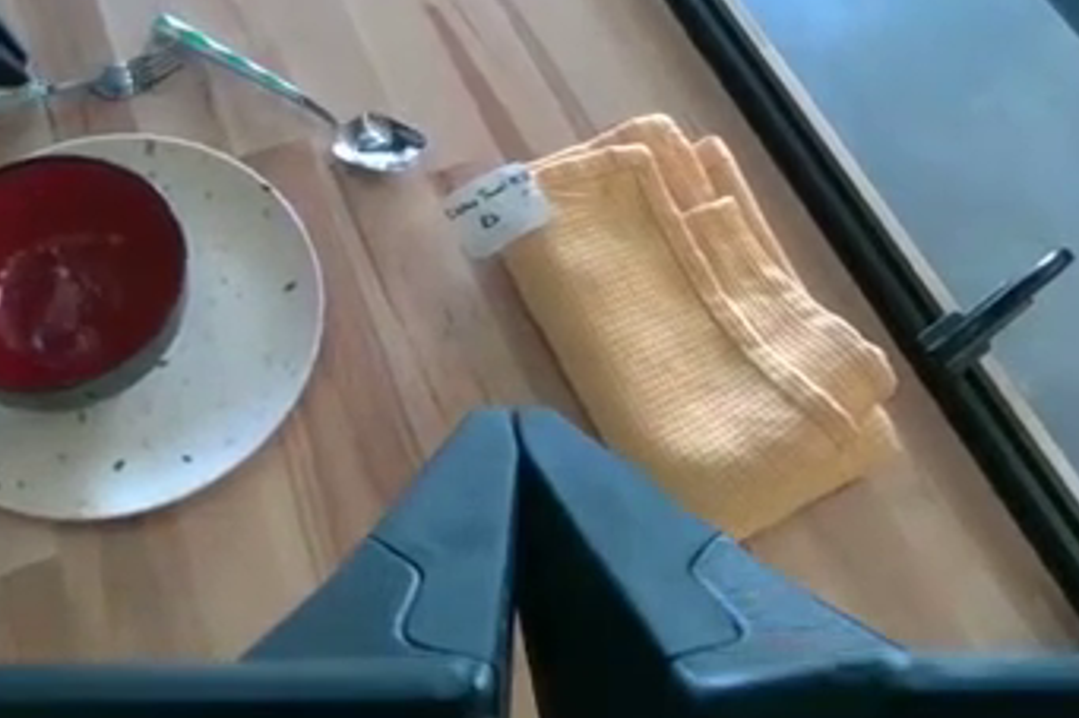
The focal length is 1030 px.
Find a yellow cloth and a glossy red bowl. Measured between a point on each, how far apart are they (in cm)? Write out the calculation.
Yellow cloth: at (732, 384), depth ≈ 46.9 cm
Glossy red bowl: at (49, 254), depth ≈ 47.2 cm
Gap across the image ≈ 31.8 cm
Depth gap = 47.2 - 46.9 = 0.3 cm
Distance = √(gap across the image² + depth gap²) = √(31.8² + 0.3²) = 31.8 cm
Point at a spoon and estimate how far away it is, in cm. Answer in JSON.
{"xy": [381, 143], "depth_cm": 55.2}
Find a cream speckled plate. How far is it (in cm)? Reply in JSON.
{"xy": [93, 463], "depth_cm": 45.8}
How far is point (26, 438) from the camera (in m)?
0.462
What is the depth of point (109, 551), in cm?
44.5
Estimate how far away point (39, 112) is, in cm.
55.6
